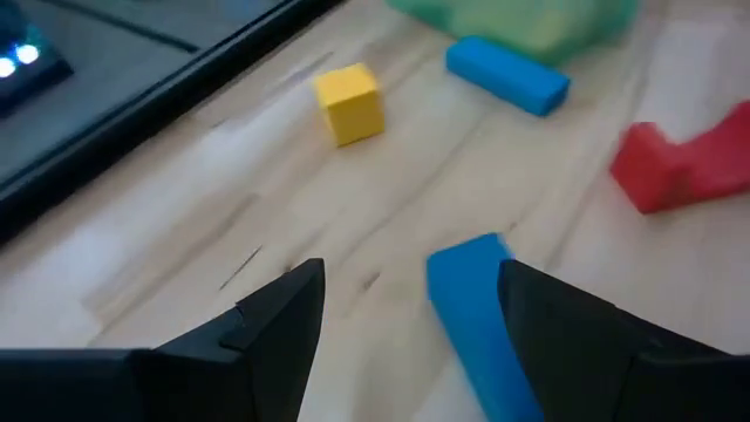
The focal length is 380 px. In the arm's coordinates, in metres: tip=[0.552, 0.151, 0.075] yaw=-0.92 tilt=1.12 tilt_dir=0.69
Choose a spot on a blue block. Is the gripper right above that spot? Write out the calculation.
Blue block: pixel (475, 317)
Where the gripper would land: (418, 355)
Error right in the image ≈ 0.019 m
Error up in the image ≈ 0.000 m
Image right, in the arm's axes = (cos(yaw), sin(yaw)) = (cos(-0.92), sin(-0.92)) = (0.606, -0.796)
Image up, in the arm's axes = (-sin(yaw), cos(yaw)) = (0.796, 0.606)
Move = error right * image right + error up * image up = 0.019 * (0.606, -0.796) + 0.000 * (0.796, 0.606) = (0.012, -0.015) m
Target = tip + move = (0.552, 0.151) + (0.012, -0.015) = (0.564, 0.136) m
Length of the move = sqrt(0.012^2 + (-0.015)^2) = 0.019 m
Lined up (within 0.02 m)? 0.019 < 0.02, so yes
